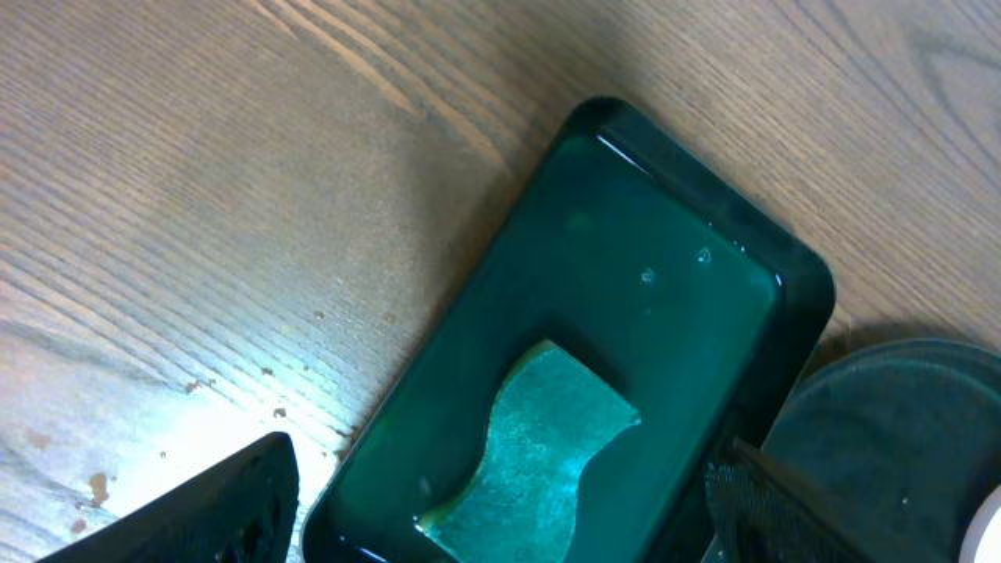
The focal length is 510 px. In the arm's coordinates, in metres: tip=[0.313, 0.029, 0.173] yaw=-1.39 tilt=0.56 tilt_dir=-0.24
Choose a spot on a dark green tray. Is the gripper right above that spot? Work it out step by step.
Dark green tray: at (642, 271)
Going straight down, the gripper lands at: (418, 361)
Error right in the picture: about 0.130 m
Error up in the picture: about 0.050 m
Picture right, in the arm's axes = (cos(yaw), sin(yaw)) = (cos(-1.39), sin(-1.39)) = (0.180, -0.984)
Picture up, in the arm's axes = (-sin(yaw), cos(yaw)) = (0.984, 0.180)
Move = error right * picture right + error up * picture up = 0.130 * (0.180, -0.984) + 0.050 * (0.984, 0.180) = (0.073, -0.119) m
Goal = tip + move = (0.313, 0.029) + (0.073, -0.119) = (0.386, -0.090) m
Distance to move = sqrt(0.073^2 + (-0.119)^2) = 0.140 m
Lined up (within 0.02 m)? 0.140 >= 0.02, so no
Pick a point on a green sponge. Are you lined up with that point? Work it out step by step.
Green sponge: at (560, 413)
Going straight down, the gripper lands at: (418, 361)
Error right in the picture: about 0.070 m
Error up in the picture: about -0.025 m
Picture right, in the arm's axes = (cos(yaw), sin(yaw)) = (cos(-1.39), sin(-1.39)) = (0.180, -0.984)
Picture up, in the arm's axes = (-sin(yaw), cos(yaw)) = (0.984, 0.180)
Move = error right * picture right + error up * picture up = 0.070 * (0.180, -0.984) + (-0.025) * (0.984, 0.180) = (-0.012, -0.073) m
Goal = tip + move = (0.313, 0.029) + (-0.012, -0.073) = (0.301, -0.044) m
Distance to move = sqrt((-0.012)^2 + (-0.073)^2) = 0.074 m
Lined up (within 0.02 m)? 0.074 >= 0.02, so no
